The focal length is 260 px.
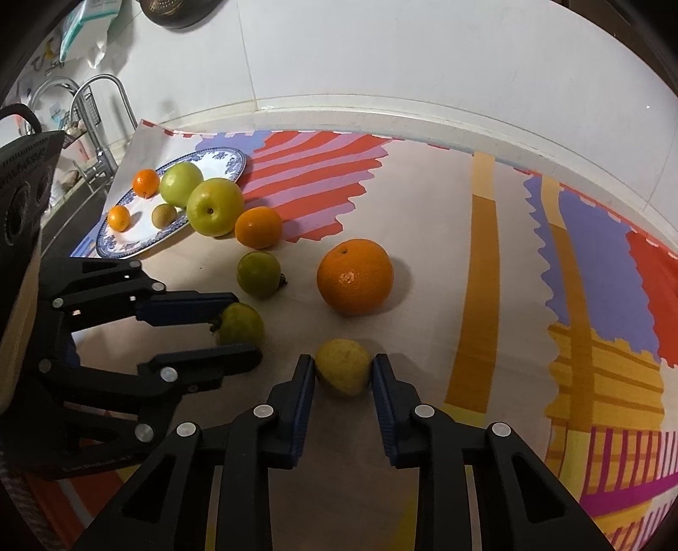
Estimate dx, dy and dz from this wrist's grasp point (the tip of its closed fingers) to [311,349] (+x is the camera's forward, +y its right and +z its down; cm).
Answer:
(0.9, -1.8, -0.5)

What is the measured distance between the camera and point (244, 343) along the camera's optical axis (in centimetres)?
11.6

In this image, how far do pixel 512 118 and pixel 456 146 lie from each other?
0.081 metres

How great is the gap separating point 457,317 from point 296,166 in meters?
0.225

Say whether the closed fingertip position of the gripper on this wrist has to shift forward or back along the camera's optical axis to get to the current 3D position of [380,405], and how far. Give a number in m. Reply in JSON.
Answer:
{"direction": "back", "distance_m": 0.038}

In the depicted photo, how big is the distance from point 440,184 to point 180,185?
253 mm

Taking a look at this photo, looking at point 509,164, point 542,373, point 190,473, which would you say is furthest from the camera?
point 509,164

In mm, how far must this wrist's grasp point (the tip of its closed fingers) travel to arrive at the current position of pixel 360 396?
18

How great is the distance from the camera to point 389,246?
179 mm

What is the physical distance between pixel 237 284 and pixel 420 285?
0.394 ft

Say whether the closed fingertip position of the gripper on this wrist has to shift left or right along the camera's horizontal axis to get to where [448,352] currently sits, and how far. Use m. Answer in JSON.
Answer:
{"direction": "right", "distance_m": 0.057}

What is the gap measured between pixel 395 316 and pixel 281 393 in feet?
0.268

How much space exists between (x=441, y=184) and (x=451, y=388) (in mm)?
189

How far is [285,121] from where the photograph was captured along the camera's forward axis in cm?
30.0

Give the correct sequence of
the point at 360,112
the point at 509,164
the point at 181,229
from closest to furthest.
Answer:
the point at 181,229
the point at 509,164
the point at 360,112

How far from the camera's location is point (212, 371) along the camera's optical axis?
0.101m

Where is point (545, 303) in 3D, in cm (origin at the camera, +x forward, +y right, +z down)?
(14.3, 14.2, 0.8)

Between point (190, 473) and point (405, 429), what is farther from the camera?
point (405, 429)

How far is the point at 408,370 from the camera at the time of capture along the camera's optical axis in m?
0.128

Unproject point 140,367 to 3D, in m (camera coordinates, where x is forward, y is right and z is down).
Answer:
(0.081, -0.084, 0.031)

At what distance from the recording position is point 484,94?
0.191 meters

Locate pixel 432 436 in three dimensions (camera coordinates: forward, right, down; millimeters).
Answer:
(64, 26, 42)

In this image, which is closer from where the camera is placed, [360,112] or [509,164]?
[509,164]

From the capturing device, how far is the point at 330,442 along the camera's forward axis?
110 millimetres

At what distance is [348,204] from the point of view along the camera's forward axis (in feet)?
0.690

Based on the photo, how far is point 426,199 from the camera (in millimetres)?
210
